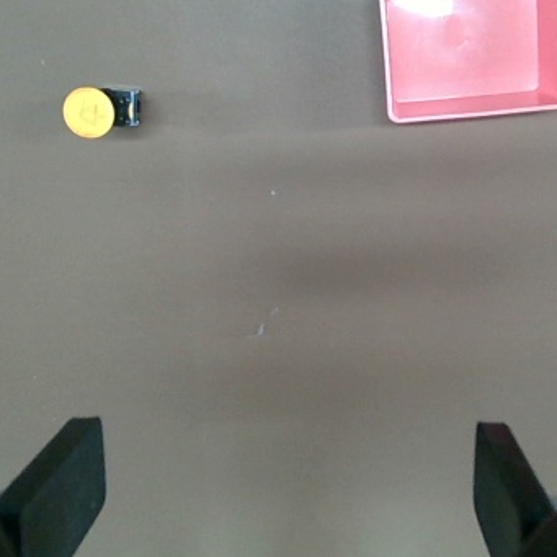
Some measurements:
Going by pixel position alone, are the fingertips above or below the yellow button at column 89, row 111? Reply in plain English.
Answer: The fingertips appear below the yellow button at column 89, row 111 in the image.
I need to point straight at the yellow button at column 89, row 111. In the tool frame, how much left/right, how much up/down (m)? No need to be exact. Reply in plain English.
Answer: The alignment correction needed for the yellow button at column 89, row 111 in the tool frame is 0.17 m to the left and 0.10 m up.
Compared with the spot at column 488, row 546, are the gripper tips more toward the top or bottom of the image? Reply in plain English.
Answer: The gripper tips are closer to the top edge than the spot at column 488, row 546.
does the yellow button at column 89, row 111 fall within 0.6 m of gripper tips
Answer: Yes
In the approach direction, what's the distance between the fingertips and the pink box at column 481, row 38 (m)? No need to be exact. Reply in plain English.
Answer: The axial distance from the jaws to the pink box at column 481, row 38 is 0.39 m.
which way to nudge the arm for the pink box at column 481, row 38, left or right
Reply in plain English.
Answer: In this image, the pink box at column 481, row 38 sits on the gripper's right.
